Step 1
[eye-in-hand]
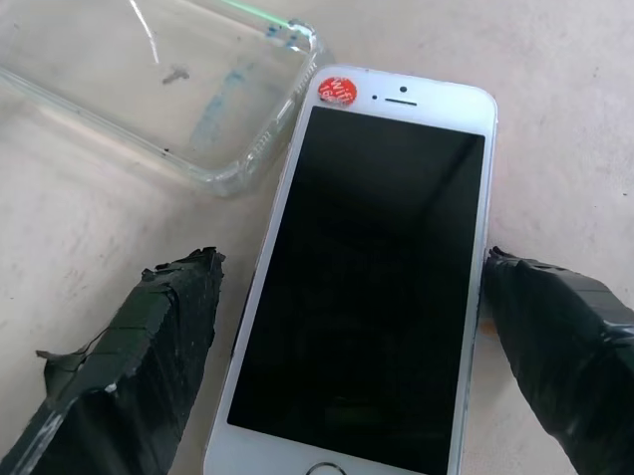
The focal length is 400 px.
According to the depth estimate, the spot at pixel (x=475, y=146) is 10.9 centimetres from the camera.
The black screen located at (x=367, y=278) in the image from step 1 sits 9.6 centimetres from the camera.
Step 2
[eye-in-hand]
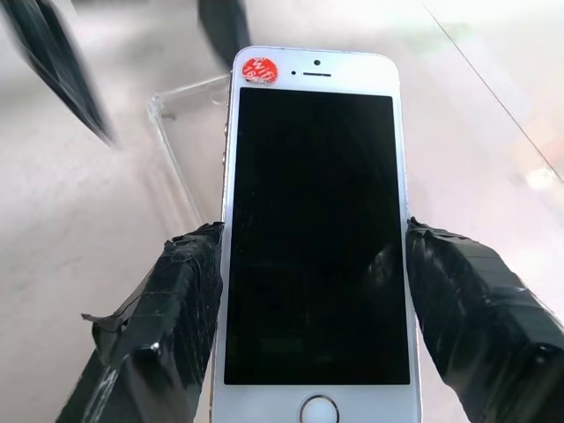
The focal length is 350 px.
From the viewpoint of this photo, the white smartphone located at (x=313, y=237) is 10.0 centimetres away.
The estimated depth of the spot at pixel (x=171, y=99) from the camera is 19.9 centimetres.
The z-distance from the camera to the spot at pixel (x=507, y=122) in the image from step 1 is 12.3 centimetres.
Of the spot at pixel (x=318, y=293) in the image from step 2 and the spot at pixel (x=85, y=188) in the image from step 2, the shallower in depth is the spot at pixel (x=318, y=293) in the image from step 2.
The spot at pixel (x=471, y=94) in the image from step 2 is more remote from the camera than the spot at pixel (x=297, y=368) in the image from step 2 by 12.8 centimetres.
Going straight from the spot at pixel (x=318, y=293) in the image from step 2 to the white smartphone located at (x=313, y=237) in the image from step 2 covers 1.6 centimetres.
